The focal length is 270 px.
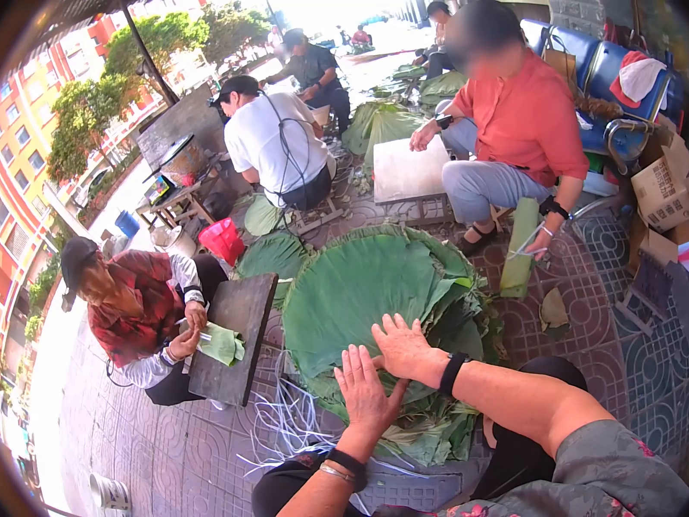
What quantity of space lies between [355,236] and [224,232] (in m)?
1.095

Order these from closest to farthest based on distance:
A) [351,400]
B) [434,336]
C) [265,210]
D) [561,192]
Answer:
[351,400]
[434,336]
[561,192]
[265,210]

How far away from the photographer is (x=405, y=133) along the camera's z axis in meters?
1.440

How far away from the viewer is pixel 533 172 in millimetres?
715

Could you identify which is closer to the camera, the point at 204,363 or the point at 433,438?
the point at 433,438

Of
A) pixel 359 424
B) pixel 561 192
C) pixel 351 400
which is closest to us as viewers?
pixel 359 424

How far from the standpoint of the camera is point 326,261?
64.4 cm

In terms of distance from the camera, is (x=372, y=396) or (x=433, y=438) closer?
(x=372, y=396)

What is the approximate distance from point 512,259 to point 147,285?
50.85 inches

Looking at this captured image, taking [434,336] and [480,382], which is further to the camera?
[434,336]

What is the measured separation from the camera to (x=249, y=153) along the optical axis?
3.429 ft

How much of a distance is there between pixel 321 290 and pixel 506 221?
981 millimetres

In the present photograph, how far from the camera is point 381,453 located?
0.689m

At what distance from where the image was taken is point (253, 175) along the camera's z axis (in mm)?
1191

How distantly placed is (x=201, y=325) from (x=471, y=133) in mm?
1311

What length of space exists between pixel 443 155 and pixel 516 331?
0.799 meters

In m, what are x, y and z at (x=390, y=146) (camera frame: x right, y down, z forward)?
(0.221, -0.550, 1.201)

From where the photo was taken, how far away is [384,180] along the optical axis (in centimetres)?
105.1

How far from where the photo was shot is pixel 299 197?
46.85 inches

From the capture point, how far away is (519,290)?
70.6 cm

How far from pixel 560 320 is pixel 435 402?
0.562 metres

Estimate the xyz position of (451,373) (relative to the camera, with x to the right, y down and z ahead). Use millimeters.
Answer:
(148, 161, 324)

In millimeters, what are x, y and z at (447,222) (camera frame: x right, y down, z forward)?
(492, -172, 1198)
